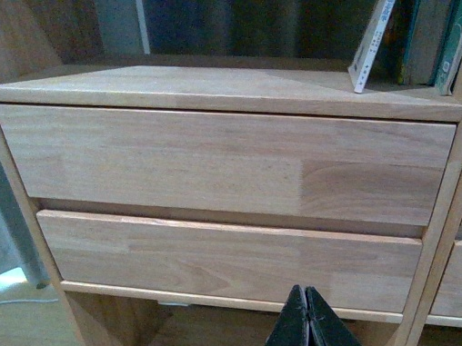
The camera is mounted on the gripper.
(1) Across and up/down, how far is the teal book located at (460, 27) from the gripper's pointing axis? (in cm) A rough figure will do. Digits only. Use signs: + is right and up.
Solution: (20, 6)
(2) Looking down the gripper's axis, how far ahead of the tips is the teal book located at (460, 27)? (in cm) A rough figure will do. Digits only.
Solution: 36
